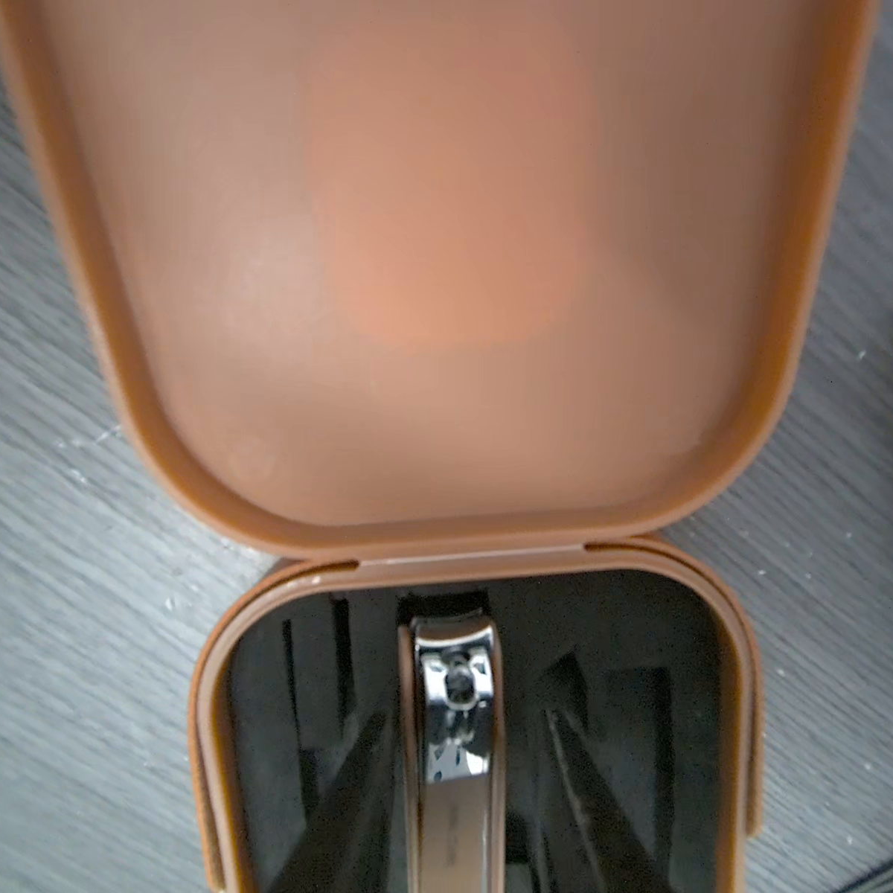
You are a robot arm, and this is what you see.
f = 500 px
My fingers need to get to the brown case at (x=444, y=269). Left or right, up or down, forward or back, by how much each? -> 0.7 centimetres left, 7.7 centimetres up and 1.6 centimetres forward to get there.
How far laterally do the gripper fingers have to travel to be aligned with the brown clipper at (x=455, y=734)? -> About 0.5 centimetres left.
